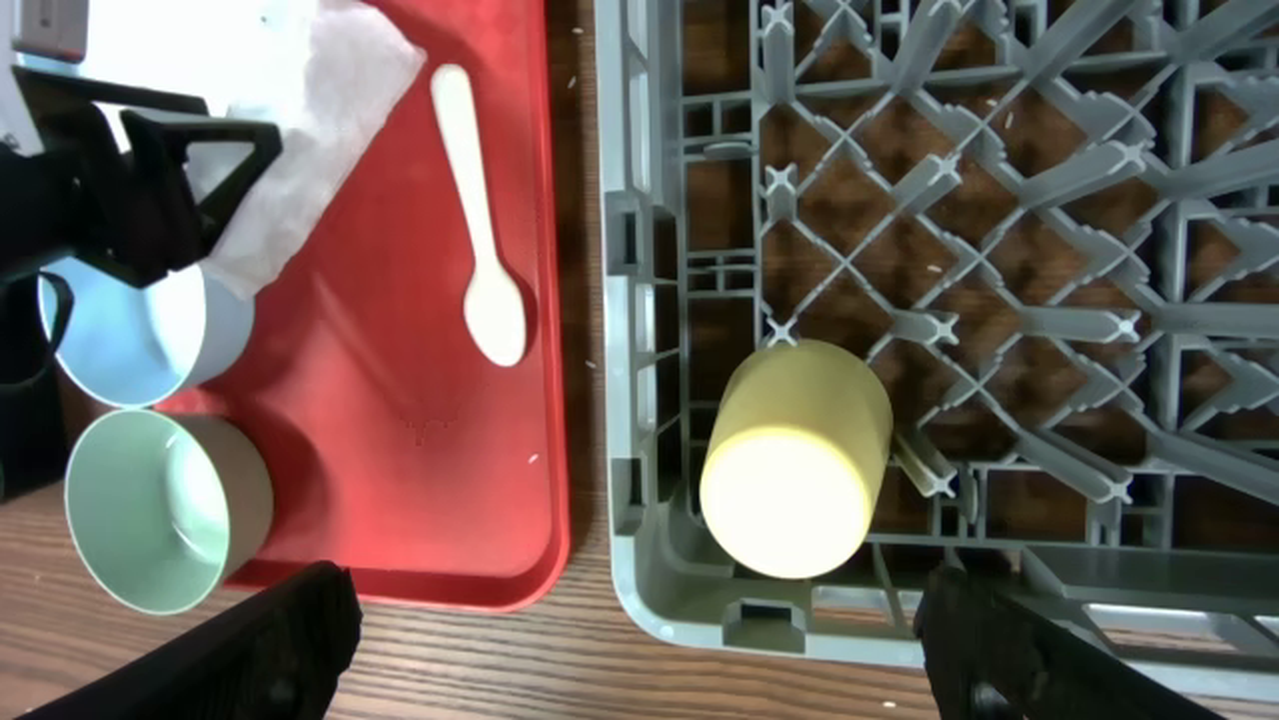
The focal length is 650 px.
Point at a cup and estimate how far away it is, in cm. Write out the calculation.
Position in the image: (170, 503)
Edge pixels: (66, 512), (270, 512)
Size in pixels = 270 - 66 = 204 px
Actual size: about 12.1 cm
Depth = focal length * actual size / size in pixels = 650 * 12.1 / 204 = 38.6 cm
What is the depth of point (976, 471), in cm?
29.2
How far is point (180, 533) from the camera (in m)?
0.415
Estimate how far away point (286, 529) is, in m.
0.395
